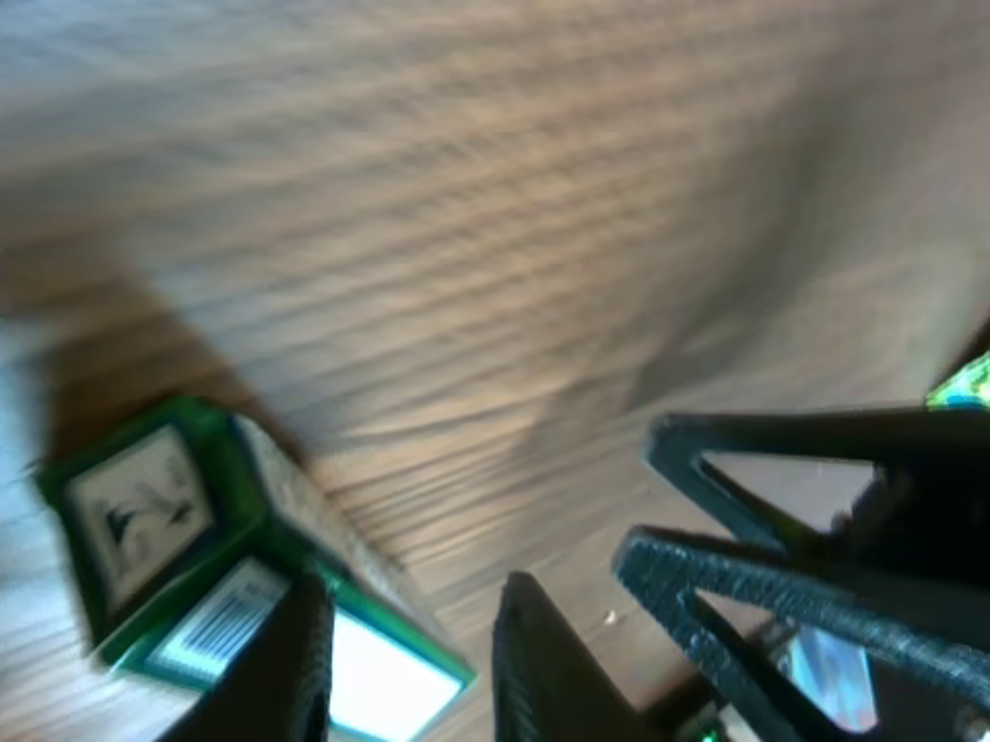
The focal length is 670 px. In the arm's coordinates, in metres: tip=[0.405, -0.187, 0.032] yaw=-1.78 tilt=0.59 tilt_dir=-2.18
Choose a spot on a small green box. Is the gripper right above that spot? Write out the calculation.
Small green box: pixel (196, 516)
Where the gripper would land: (322, 499)
Offset right in the image ~ -0.020 m
Offset up in the image ~ 0.015 m (as if seen from straight overhead; perspective puts the point's pixel below the landing spot)
Image right, in the arm's axes = (cos(yaw), sin(yaw)) = (cos(-1.78), sin(-1.78)) = (-0.208, -0.978)
Image up, in the arm's axes = (-sin(yaw), cos(yaw)) = (0.978, -0.208)
Move = offset right * image right + offset up * image up = -0.020 * (-0.208, -0.978) + 0.015 * (0.978, -0.208) = (0.019, 0.016) m
New position = tip + move = (0.405, -0.187) + (0.019, 0.016) = (0.424, -0.171) m
Length of the move = sqrt(0.019**2 + 0.016**2) = 0.025 m
Lined up (within 0.02 m)? 0.025 >= 0.02, so no
